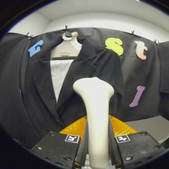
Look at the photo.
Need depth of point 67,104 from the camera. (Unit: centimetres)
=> 21.8 cm.
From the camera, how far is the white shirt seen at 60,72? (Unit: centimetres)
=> 23.1 cm.
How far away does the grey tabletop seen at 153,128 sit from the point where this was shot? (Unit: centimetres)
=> 26.7 cm.
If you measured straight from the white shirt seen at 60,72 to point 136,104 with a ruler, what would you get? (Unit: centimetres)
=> 85.6 cm.
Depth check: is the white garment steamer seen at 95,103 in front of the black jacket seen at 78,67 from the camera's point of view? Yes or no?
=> Yes.
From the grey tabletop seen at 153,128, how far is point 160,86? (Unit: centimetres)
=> 61.1 cm.
